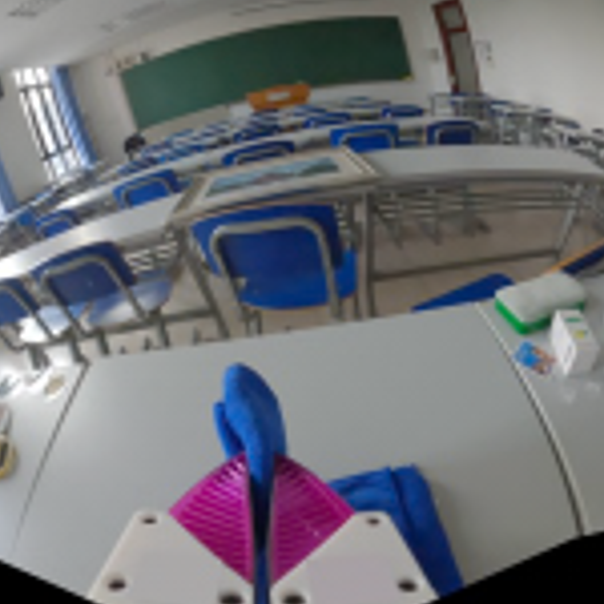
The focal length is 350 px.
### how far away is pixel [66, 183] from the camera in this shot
Roughly 156.8 inches from the viewpoint.

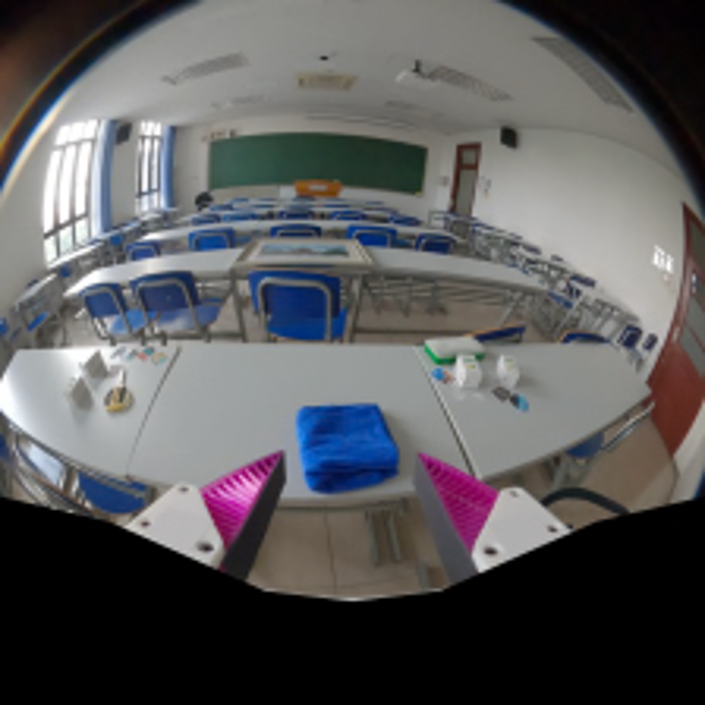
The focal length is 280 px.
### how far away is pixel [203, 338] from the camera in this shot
Roughly 51.4 inches from the viewpoint.

